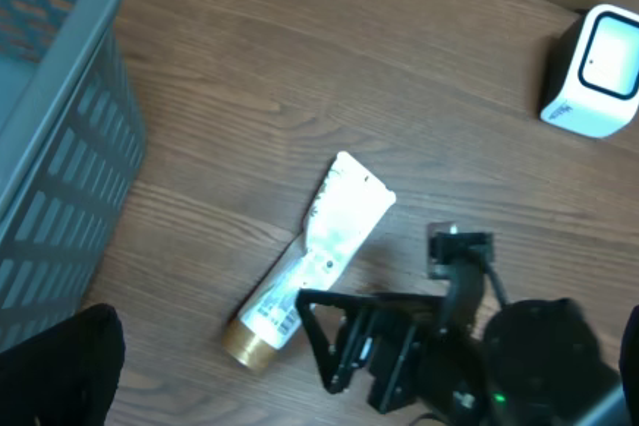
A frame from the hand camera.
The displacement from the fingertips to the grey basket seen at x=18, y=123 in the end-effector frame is 143 mm left, 2 mm up and 111 mm forward.
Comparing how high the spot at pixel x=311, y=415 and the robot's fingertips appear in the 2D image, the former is lower.
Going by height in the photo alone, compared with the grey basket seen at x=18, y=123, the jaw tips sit lower.
